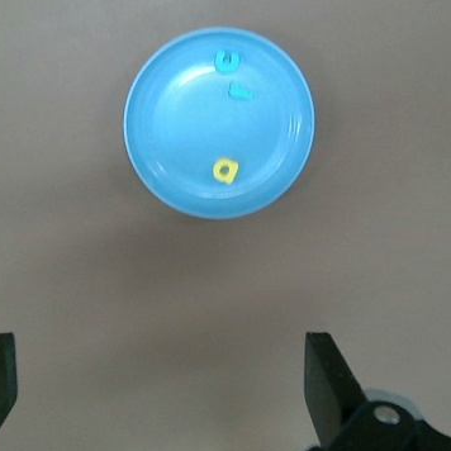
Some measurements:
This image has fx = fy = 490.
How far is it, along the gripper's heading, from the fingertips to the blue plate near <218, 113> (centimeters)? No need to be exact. About 37 cm, forward only.
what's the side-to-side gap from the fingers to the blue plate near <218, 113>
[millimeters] About 37 mm to the right, I think.
